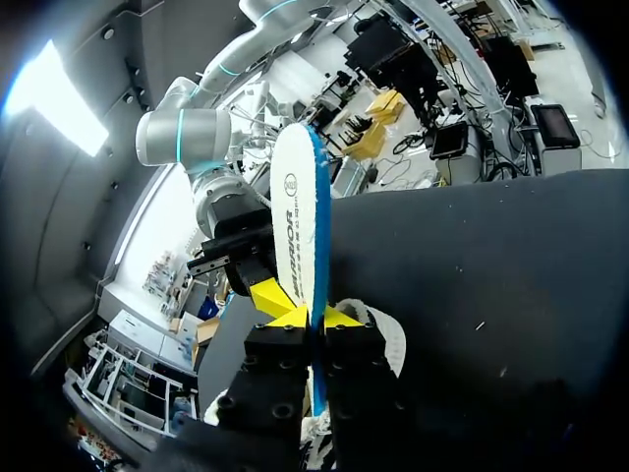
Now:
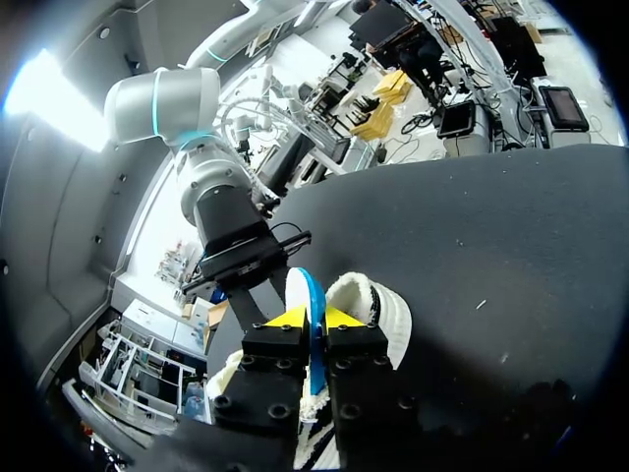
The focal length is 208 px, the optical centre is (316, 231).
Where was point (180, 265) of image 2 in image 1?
[168, 278]
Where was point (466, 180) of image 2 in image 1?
[463, 208]
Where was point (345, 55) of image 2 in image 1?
[339, 74]
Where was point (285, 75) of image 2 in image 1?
[280, 92]
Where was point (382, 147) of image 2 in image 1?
[374, 167]
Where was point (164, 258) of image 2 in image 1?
[152, 270]
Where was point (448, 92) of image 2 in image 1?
[441, 113]
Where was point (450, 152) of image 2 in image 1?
[442, 173]
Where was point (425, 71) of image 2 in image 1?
[419, 91]
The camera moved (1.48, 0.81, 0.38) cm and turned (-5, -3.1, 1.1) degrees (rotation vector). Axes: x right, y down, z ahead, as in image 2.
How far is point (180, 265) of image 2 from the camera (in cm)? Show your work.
Same point in image 1: (168, 278)
Lens distortion: too large to triangulate
Depth by eye: about 406.4 cm
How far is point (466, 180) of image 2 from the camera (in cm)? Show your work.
Same point in image 1: (463, 208)
Lens distortion: too large to triangulate
Depth by eye: about 15.8 cm
